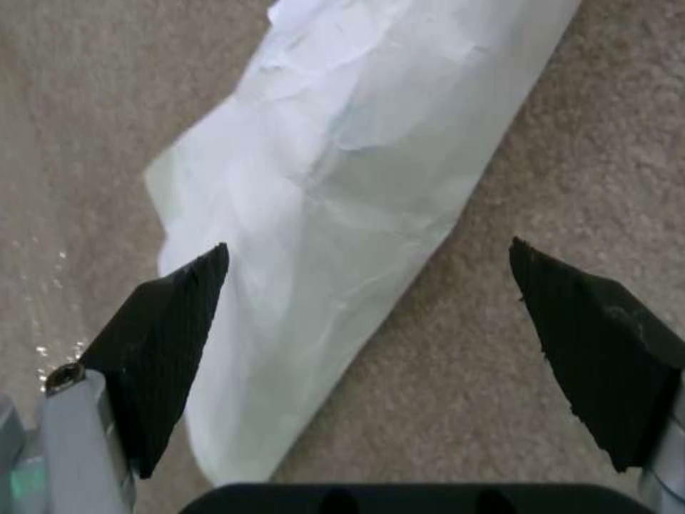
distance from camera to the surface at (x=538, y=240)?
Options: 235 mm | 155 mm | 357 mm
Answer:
155 mm
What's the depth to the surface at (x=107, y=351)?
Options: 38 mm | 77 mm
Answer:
77 mm
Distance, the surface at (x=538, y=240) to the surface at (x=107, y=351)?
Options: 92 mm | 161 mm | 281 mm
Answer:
161 mm
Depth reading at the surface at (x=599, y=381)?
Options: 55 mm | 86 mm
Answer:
86 mm
